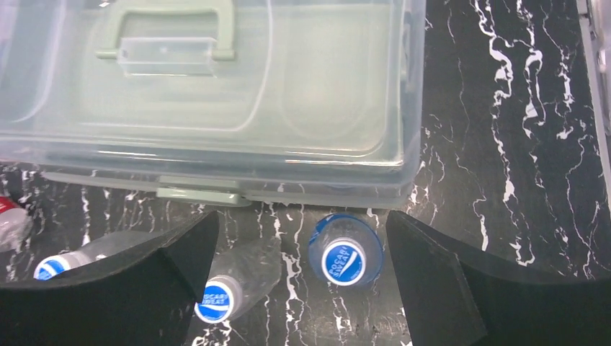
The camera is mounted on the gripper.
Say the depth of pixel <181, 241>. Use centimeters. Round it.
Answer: ~11 cm
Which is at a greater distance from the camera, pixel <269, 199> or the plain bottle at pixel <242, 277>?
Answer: Pixel <269, 199>
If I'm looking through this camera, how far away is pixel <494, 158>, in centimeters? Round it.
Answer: ~41 cm
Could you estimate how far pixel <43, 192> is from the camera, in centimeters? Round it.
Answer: ~50 cm
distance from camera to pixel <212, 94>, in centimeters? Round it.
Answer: ~25 cm
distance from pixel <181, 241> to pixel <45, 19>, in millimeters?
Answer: ~310 mm
